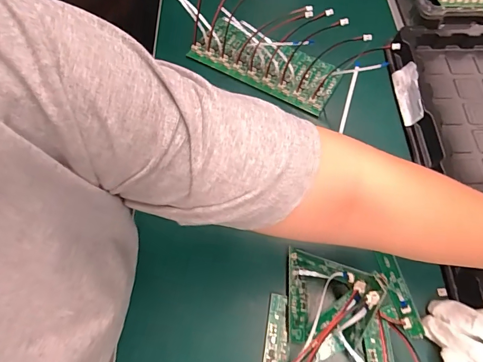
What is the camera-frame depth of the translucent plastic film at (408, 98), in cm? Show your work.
Edge pixels: (402, 66), (414, 124)
Actual size parallel to the image plane ≈ 7.3 cm
Size in pixels = sqrt((414 - 402)^2 + (124 - 66)^2) = 59 px
Focal length ≈ 370 px
Distance from the camera = focal length * actual size / size in pixels = 370 * 7.3 / 59 = 45.8 cm
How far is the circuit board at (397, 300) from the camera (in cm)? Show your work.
Edge pixels: (378, 252), (411, 337)
Actual size parallel to the image plane ≈ 8.6 cm
Size in pixels = sqrt((411 - 378)^2 + (337 - 252)^2) = 91 px
Distance from the camera = focal length * actual size / size in pixels = 370 * 8.6 / 91 = 35.0 cm
